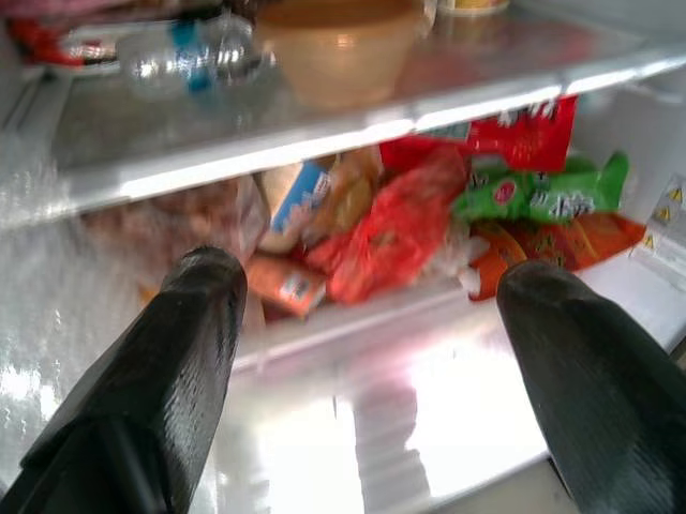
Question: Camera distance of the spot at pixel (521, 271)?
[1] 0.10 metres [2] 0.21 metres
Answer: [1]

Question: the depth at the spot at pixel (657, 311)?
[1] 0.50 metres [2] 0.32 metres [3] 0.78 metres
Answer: [1]

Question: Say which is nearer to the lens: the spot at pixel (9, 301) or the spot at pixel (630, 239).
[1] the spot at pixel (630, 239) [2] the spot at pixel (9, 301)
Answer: [2]

